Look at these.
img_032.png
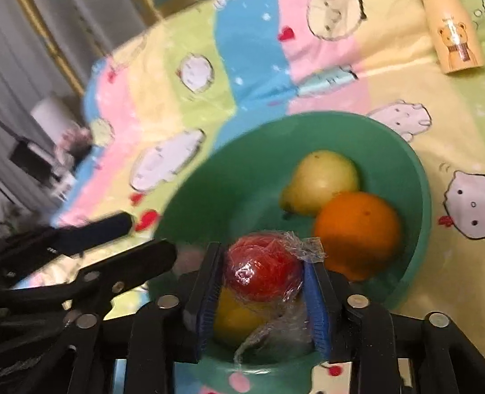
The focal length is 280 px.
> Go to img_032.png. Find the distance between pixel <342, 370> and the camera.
Pixel <342, 370> lies at roughly 0.15 m from the camera.
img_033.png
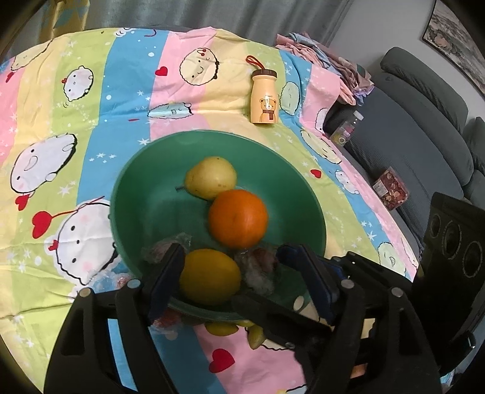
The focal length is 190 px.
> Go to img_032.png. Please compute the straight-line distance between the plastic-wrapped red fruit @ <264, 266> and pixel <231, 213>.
The plastic-wrapped red fruit @ <264, 266> and pixel <231, 213> are 0.18 m apart.
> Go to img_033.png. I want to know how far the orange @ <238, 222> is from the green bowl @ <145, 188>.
The direct distance between the orange @ <238, 222> and the green bowl @ <145, 188> works out to 0.11 m.
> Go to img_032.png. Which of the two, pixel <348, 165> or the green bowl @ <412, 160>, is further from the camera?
Depth comparison of pixel <348, 165> and the green bowl @ <412, 160>: the farther is pixel <348, 165>.
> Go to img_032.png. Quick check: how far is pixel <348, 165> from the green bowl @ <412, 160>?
Going straight from pixel <348, 165> to the green bowl @ <412, 160> covers 0.07 m.
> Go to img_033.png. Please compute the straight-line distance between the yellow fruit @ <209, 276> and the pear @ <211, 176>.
Measured in 3D, the distance from the yellow fruit @ <209, 276> to the pear @ <211, 176> is 0.11 m.
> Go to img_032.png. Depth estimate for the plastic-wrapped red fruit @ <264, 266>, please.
In camera coordinates, the plastic-wrapped red fruit @ <264, 266> has a depth of 0.10 m.
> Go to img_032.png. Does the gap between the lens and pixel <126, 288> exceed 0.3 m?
No
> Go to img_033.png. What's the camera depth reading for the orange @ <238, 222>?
The picture puts the orange @ <238, 222> at a depth of 0.17 m.
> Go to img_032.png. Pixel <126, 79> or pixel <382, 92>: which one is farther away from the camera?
Of pixel <126, 79> and pixel <382, 92>, the one sitting further away is pixel <126, 79>.
